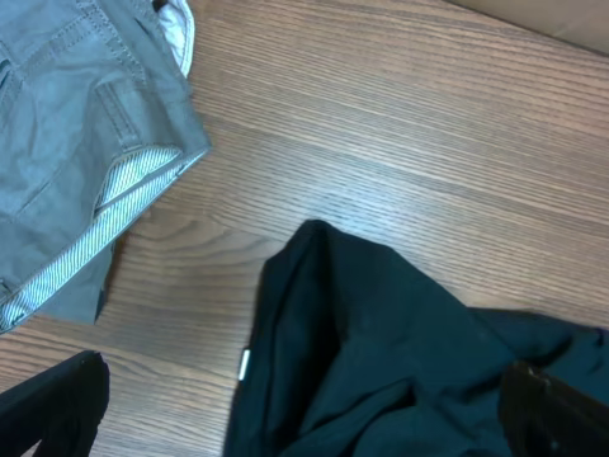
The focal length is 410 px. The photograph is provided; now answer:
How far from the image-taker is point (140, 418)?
35.0cm

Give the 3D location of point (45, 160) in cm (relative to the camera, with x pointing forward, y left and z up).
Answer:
(26.4, 16.7, 4.4)

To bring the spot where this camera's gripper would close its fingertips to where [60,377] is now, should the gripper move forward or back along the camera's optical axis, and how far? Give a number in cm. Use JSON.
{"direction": "back", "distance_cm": 1.7}

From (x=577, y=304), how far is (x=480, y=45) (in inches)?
10.47

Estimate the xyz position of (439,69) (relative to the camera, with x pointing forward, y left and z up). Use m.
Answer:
(0.381, -0.126, 0.148)

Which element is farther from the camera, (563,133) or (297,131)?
(563,133)

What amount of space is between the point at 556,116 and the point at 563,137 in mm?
22

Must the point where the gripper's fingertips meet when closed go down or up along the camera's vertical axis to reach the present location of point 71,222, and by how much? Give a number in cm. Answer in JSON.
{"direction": "up", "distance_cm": 3.8}

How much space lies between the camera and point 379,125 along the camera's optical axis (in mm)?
375

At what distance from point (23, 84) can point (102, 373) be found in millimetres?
230

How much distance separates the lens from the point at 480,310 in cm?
38.4

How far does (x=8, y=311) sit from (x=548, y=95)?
494 millimetres

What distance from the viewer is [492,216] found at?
387mm

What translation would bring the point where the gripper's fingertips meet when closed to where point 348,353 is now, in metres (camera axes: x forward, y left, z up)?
(0.250, -0.037, -0.071)

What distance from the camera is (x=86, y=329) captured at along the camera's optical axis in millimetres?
345

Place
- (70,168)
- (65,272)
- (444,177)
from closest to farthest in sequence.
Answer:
(70,168) → (65,272) → (444,177)

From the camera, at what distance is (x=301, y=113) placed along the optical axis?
0.367m

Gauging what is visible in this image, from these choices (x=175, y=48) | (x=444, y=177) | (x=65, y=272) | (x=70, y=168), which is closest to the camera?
(x=70, y=168)

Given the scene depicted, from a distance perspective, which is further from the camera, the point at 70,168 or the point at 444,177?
the point at 444,177

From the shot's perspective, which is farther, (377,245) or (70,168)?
(377,245)

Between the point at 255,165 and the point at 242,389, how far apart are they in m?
0.194

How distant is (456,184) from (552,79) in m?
0.143

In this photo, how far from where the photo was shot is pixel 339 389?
34.5cm

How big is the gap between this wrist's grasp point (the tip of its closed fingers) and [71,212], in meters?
0.238

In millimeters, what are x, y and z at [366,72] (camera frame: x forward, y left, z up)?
(374, -56, 141)

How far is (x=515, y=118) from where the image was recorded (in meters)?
0.390

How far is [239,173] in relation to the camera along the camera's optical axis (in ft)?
1.181
